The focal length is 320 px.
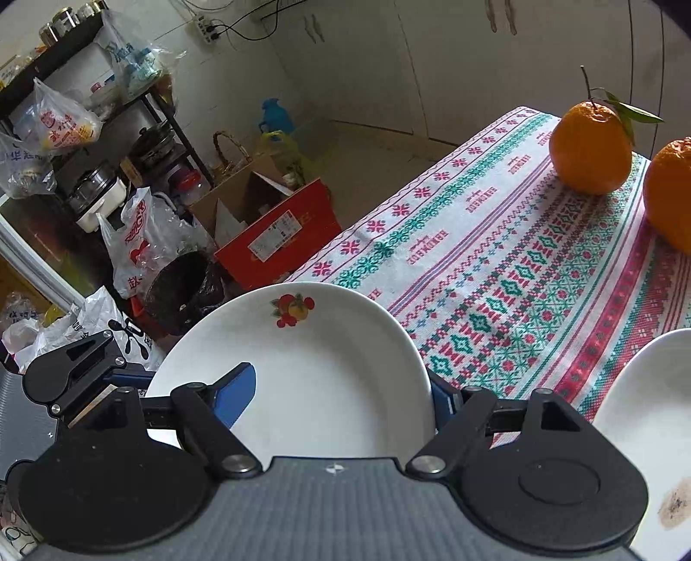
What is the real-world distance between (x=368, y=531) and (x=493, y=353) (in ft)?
0.513

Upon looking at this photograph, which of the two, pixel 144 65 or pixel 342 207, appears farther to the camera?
pixel 342 207

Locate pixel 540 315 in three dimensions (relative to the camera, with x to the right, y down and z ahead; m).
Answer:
(0.128, 0.012, 0.170)

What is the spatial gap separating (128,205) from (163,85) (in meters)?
0.474

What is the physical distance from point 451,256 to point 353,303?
10.2 cm

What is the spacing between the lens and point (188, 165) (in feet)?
4.422

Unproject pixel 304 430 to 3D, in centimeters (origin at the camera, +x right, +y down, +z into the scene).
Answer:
(-1.5, 6.6, 14.8)

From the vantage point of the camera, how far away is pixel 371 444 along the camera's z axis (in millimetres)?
129

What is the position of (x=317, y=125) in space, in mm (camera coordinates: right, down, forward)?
(-88, -885, 1501)

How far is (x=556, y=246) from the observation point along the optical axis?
191 mm

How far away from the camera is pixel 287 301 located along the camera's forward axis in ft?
0.585

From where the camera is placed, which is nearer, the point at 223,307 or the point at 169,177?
the point at 223,307

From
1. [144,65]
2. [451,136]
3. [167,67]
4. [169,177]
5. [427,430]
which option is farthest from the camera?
[169,177]

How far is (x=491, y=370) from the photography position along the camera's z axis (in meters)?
0.165

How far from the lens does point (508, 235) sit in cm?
21.2

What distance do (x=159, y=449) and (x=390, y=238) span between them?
221 millimetres

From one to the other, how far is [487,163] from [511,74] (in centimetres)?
75.2

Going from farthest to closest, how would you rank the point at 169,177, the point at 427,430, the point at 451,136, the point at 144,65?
the point at 169,177
the point at 451,136
the point at 144,65
the point at 427,430

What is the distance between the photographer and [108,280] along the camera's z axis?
3.649 ft

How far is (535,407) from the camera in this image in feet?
0.246

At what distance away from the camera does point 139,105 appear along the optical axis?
109.8cm

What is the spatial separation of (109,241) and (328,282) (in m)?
1.093

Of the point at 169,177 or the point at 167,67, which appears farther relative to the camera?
the point at 169,177
